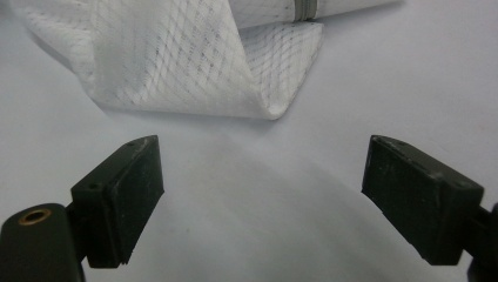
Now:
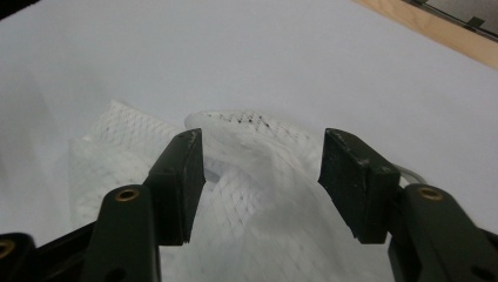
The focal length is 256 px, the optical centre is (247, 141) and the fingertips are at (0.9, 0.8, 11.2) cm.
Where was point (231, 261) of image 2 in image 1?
[140, 13]
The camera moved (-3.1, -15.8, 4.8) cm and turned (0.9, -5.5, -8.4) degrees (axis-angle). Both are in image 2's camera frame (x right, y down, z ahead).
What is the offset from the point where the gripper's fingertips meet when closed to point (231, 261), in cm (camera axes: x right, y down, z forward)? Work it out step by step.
Match in image 1: (140, 13)
Lens distortion: small
Corrected for the turn = (140, 13) rotated by (-0.9, 5.5, 8.4) degrees = (187, 10)
Shift in y = 10 − 261 = -251 px
Pixels from centre = 10 − 141 = -131 px
Depth = (focal length × move down − pixels from centre × move ahead) / shift = (256 × (-15.8) − (-131) × 4.8) / (-251) = (-4044.8 − (-628.8)) / (-251) = -3416 / (-251) = 13.6 cm
Right of the camera = (x − centre x) × depth / focal length = (231 − 247) × 13.6 / 256 = -0.8 cm
Down from the camera = (y − centre y) × depth / focal length = (261 − 141) × 13.6 / 256 = 6.4 cm
Offset = (right, down, depth) − fingertips = (-0.8, 6.4, 13.6) − (0.9, 0.8, 11.2) = (-1.7, 5.6, 2.4) cm
Would closing now pinch that exact spot? no
